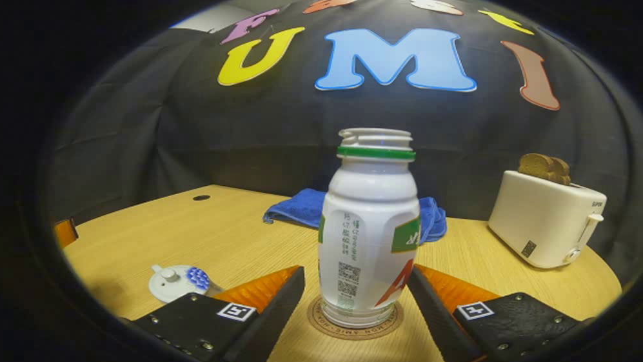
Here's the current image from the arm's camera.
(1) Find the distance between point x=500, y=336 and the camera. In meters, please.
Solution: Maybe 0.032 meters.
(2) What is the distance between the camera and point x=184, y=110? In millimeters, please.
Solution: Approximately 616 millimeters.
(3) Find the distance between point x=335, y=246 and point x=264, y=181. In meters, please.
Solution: roughly 0.539 meters
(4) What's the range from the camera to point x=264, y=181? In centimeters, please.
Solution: Estimated at 61.3 centimeters.
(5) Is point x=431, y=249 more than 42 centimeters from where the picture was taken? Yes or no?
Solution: no
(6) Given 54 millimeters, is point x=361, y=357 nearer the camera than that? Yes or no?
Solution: no
